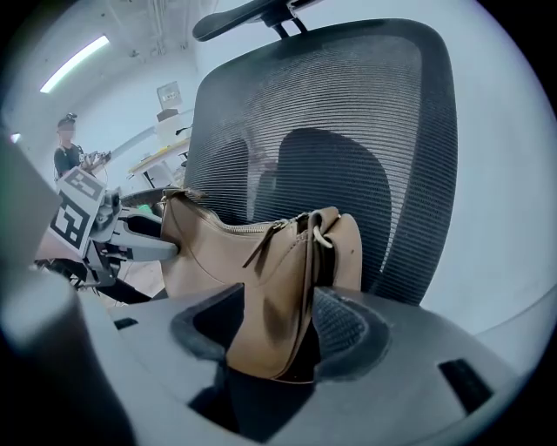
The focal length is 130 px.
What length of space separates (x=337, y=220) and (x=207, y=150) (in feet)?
0.875

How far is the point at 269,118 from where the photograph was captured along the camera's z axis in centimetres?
15.8

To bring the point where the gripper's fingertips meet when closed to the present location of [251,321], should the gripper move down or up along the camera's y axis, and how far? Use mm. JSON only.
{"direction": "down", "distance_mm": 44}

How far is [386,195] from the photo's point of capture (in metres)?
0.102

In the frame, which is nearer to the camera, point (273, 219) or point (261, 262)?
point (261, 262)

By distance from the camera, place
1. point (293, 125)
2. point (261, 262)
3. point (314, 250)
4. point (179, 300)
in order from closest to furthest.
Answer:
point (179, 300)
point (314, 250)
point (261, 262)
point (293, 125)

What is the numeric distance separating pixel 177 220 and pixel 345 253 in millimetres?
192

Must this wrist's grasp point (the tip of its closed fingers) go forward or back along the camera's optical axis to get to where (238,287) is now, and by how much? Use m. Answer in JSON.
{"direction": "back", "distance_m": 0.026}

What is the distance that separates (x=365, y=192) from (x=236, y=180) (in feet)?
0.548

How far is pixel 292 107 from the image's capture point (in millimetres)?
141

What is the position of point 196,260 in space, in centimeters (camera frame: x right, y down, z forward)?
(-10.2, 4.7, 14.4)

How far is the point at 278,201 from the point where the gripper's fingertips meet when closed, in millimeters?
92

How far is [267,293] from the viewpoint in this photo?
0.103 metres

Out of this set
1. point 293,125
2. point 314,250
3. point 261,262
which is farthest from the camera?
point 293,125

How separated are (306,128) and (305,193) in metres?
0.080

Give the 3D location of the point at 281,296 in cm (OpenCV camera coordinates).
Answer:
(0.2, 6.0, 9.7)

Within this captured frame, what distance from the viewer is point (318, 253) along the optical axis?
0.085 meters

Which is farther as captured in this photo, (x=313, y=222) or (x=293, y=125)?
(x=293, y=125)

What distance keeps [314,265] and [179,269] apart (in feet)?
0.578

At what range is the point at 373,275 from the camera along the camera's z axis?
0.360ft

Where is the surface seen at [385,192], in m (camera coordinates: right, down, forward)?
(0.101, -0.028, 0.102)

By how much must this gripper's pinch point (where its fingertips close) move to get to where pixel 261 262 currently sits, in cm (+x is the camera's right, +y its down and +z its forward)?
(-0.7, -1.8, 0.1)

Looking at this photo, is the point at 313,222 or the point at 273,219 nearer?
the point at 313,222

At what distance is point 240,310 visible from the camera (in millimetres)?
81

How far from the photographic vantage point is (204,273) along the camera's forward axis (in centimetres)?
14.0

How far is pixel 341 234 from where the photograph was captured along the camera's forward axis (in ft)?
0.282

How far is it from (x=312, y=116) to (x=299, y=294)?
18.7 cm
